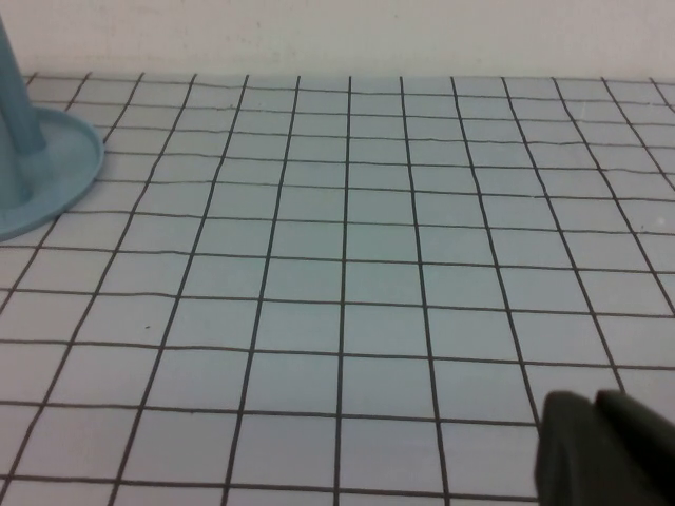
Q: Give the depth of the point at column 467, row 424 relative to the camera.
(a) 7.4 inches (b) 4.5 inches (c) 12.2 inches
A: (c) 12.2 inches
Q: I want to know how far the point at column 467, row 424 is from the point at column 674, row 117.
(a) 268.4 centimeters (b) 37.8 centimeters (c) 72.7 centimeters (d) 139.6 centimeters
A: (b) 37.8 centimeters
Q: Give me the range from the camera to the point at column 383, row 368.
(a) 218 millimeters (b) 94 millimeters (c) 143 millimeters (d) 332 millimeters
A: (d) 332 millimeters
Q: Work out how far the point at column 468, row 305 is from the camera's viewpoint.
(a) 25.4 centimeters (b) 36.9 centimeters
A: (b) 36.9 centimeters
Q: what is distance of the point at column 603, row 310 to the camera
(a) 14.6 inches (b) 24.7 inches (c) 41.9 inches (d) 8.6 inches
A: (a) 14.6 inches
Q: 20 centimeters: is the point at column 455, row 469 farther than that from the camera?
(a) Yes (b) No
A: (a) Yes
